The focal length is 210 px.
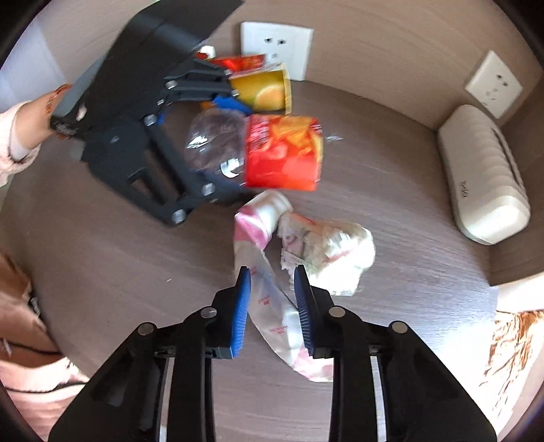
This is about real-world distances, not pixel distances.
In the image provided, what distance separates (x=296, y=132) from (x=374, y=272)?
131 millimetres

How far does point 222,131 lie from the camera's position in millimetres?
147

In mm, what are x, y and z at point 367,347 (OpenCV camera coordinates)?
(33, 42, 56)

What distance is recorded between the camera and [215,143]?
14.7cm

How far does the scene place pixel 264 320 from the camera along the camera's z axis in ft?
0.394

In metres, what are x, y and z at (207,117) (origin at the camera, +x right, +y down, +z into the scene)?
(-0.051, -0.084, 0.147)

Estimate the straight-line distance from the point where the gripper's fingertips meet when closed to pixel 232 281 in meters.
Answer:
0.039

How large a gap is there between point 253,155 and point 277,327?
116mm

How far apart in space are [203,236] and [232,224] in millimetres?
26

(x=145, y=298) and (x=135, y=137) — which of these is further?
(x=145, y=298)

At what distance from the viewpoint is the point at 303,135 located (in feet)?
0.478

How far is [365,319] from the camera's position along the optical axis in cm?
14.7

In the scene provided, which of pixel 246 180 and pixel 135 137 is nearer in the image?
pixel 135 137

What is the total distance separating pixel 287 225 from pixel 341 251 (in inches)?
1.63

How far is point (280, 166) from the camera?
5.82 inches

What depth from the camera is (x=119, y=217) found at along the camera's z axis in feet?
0.538

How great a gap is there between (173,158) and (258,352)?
14.8 centimetres

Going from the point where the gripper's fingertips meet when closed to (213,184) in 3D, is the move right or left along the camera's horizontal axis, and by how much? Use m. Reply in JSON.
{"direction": "left", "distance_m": 0.040}

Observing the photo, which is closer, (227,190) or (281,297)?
(281,297)

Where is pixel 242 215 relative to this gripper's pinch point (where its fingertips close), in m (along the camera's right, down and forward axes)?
(-0.019, -0.041, 0.001)

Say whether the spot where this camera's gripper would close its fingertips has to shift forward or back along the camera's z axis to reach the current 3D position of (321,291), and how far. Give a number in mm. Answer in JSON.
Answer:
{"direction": "back", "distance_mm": 35}

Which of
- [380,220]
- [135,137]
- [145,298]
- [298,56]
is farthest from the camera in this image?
[298,56]

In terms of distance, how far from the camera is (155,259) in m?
0.154

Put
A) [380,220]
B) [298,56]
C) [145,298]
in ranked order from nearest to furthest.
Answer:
[145,298] < [380,220] < [298,56]

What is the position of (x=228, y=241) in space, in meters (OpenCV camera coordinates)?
(-0.034, 0.014, 0.163)

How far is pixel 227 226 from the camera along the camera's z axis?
0.167 meters

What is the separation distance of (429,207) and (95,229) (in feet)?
1.187
